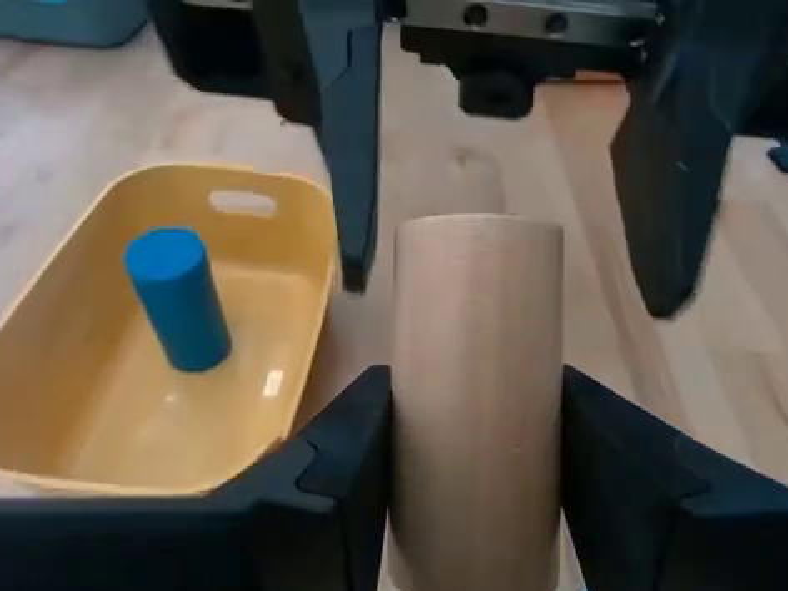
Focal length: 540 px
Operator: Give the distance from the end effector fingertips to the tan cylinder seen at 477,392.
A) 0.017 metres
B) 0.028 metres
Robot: B) 0.028 metres
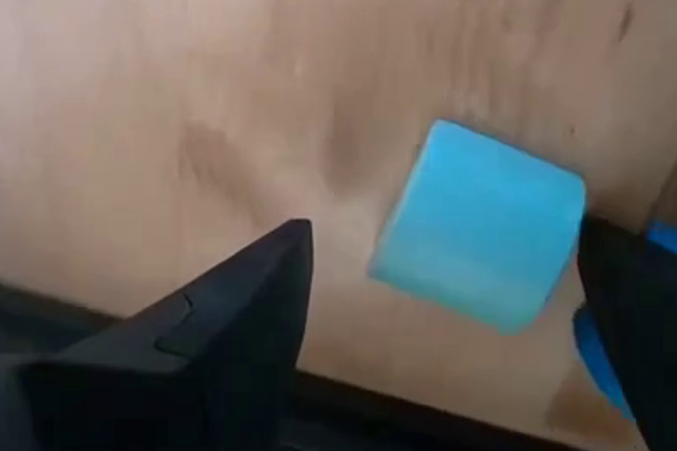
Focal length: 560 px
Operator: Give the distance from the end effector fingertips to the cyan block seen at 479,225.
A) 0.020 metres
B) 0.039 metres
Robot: A) 0.020 metres
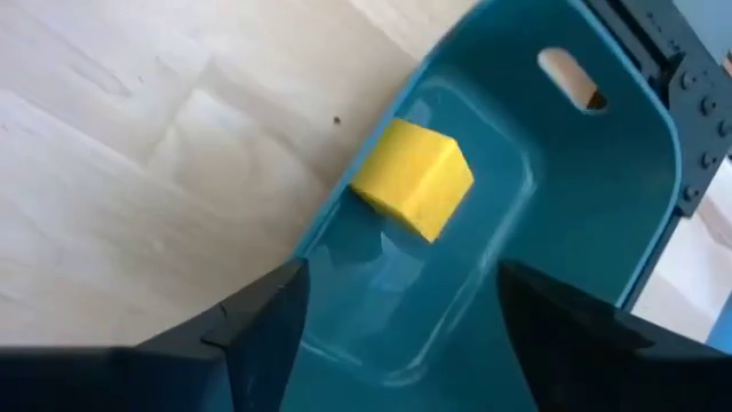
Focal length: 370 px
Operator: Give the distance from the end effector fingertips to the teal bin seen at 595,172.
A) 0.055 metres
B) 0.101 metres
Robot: B) 0.101 metres
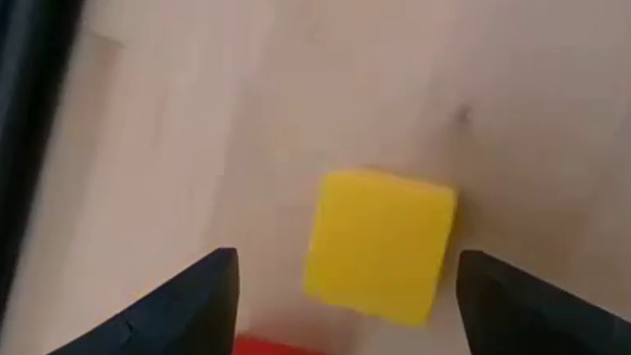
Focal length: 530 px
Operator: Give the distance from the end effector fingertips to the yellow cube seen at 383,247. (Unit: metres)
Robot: 0.009 metres
